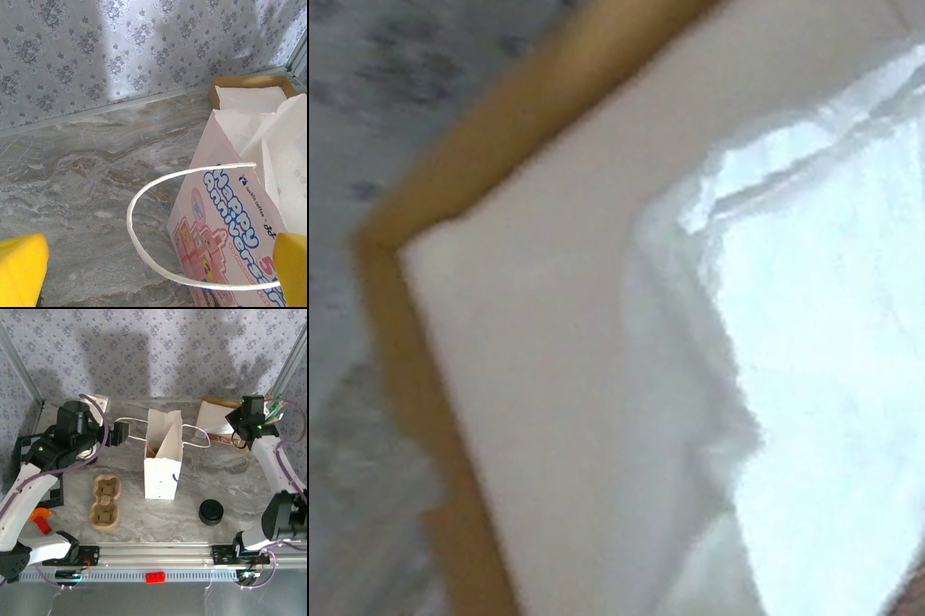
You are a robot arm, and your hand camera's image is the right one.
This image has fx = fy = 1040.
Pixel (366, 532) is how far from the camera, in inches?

17 in

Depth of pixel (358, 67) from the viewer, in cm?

43 cm

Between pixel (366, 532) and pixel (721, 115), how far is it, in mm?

228 mm

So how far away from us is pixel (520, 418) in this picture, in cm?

36 cm

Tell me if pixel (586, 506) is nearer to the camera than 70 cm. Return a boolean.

True

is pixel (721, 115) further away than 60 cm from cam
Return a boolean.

False

